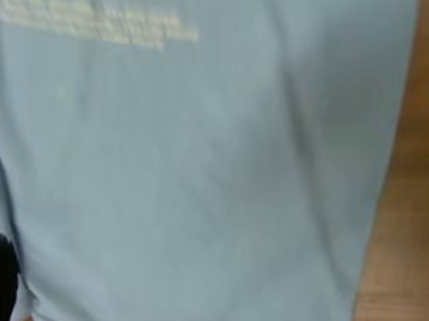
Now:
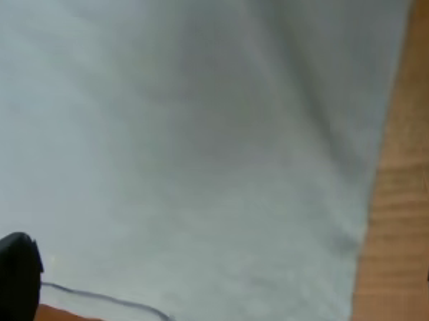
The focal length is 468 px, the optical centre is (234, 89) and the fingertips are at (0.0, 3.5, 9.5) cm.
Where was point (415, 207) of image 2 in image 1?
[380, 320]
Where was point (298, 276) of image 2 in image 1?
out of view
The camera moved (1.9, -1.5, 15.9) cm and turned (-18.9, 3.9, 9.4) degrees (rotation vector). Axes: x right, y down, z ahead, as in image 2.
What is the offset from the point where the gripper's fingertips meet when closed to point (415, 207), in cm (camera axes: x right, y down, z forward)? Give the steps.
In image 1: (380, 320)
Lens distortion: small
With the camera's turn undone = (380, 320) rotated by (18.9, -3.9, -9.4) degrees = (354, 127)
Parallax in y = 127 − 207 = -80 px
Pixels from centre = 127 − 89 = 38 px
Depth = (focal length × move down − pixels from centre × move ahead) ÷ parallax = (468 × (-1.5) − 38 × 15.9) ÷ (-80) = (-702 − 604.2) ÷ (-80) = -1306.2 ÷ (-80) = 16.3 cm
Right of the camera = (x − centre x) × depth ÷ focal length = (415 − 234) × 16.3 ÷ 468 = 6.3 cm
Down from the camera = (y − centre y) × depth ÷ focal length = (207 − 89) × 16.3 ÷ 468 = 4.1 cm
Offset = (right, down, depth) − fingertips = (6.3, 4.1, 16.3) − (0.0, 3.5, 9.5) = (6.3, 0.6, 6.8) cm
Is that point where the fingertips would close? no
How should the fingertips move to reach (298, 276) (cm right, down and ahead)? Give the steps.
In image 1: out of view, so can't triangulate
Depth ≈ 20.4 cm
Right of the camera = (x − centre x) × depth ÷ focal length = (298 − 234) × 20.4 ÷ 468 = 2.8 cm
Down from the camera = (y − centre y) × depth ÷ focal length = (276 − 89) × 20.4 ÷ 468 = 8.2 cm
Offset = (right, down, depth) − fingertips = (2.8, 8.2, 20.4) − (0.0, 3.5, 9.5) = (2.8, 4.7, 10.9) cm
Is that point where the fingertips would close? no
